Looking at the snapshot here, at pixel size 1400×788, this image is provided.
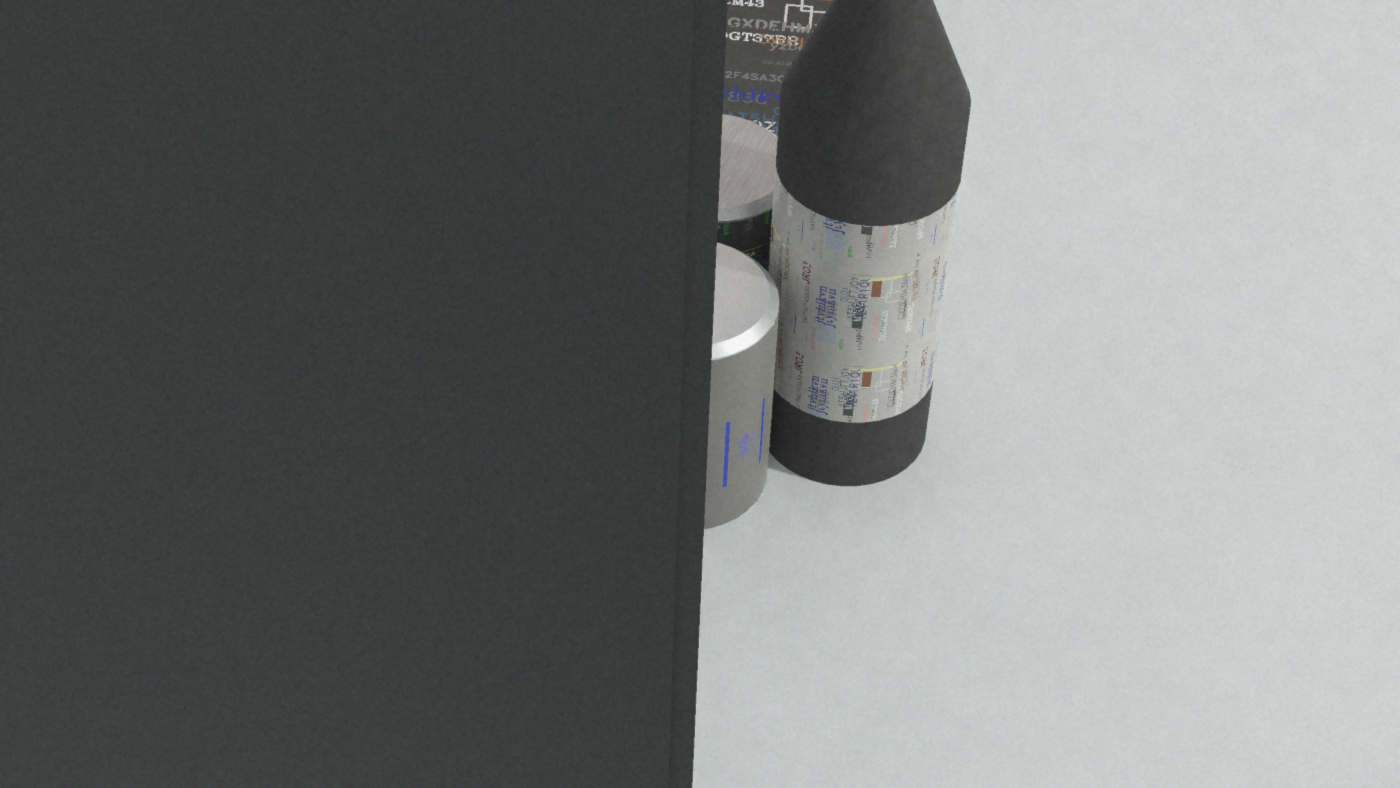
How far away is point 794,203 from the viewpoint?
93.9 cm

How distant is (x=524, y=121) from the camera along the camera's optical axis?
1.316 feet

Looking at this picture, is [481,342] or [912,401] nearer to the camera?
[481,342]

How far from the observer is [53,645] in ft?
1.62

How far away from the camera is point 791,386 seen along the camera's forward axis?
1.00m

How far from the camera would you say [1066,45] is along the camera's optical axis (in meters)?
1.27

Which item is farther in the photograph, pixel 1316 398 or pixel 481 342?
pixel 1316 398

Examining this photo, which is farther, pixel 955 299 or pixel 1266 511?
pixel 955 299

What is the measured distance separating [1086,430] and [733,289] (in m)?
0.20

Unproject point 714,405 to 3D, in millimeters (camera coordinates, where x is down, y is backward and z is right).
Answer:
(5, -952, 6)

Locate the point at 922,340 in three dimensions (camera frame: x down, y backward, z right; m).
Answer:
(-0.023, -0.985, 0.094)

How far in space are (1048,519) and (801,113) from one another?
227 mm

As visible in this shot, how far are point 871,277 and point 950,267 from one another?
7.93 inches

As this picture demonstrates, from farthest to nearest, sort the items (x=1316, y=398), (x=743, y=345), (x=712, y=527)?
(x=1316, y=398)
(x=712, y=527)
(x=743, y=345)

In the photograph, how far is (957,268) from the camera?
3.736 feet

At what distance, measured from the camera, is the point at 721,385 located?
0.94 metres

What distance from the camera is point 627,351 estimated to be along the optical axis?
440 mm

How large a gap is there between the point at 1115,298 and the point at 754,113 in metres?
0.20

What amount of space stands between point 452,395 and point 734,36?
2.644 ft

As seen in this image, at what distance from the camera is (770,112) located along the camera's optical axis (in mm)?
1181

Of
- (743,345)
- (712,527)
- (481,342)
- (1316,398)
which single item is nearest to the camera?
(481,342)

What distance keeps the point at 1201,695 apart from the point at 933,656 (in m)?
0.11

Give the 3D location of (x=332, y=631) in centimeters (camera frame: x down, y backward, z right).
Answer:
(5.0, -49.3, -7.8)
